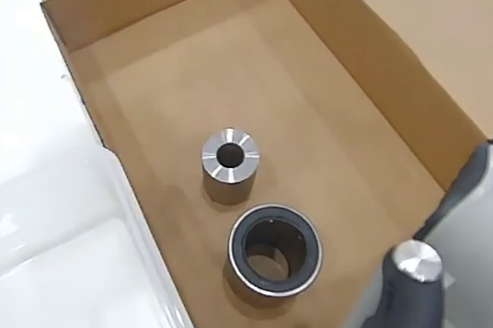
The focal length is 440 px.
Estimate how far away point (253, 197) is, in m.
0.320
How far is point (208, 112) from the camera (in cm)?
35.5
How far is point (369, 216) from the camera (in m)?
0.307
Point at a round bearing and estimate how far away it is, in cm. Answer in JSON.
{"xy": [275, 248], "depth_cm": 27.7}
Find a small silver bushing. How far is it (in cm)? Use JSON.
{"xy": [230, 157], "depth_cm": 29.6}
